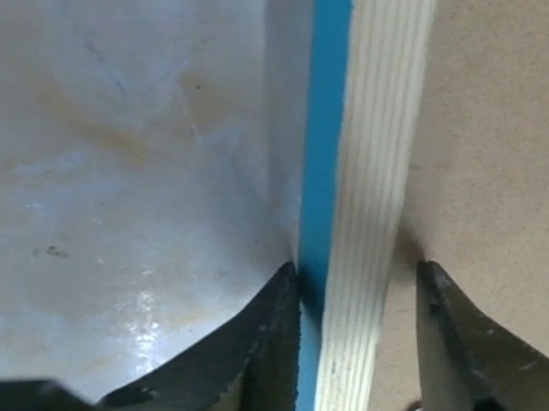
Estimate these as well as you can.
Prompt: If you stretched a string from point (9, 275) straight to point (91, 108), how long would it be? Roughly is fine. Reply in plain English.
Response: Around 4 cm, point to point.

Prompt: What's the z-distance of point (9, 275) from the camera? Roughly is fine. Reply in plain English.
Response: It's 14 cm away.

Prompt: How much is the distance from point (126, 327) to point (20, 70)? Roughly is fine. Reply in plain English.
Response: 7 cm or so.

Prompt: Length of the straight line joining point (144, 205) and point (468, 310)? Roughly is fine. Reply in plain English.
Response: My estimate is 7 cm.

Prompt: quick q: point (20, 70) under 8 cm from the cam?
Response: No

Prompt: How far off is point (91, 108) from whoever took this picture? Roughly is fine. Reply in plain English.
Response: I'd estimate 12 cm.

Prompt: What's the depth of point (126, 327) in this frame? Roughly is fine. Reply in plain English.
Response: The depth is 15 cm.

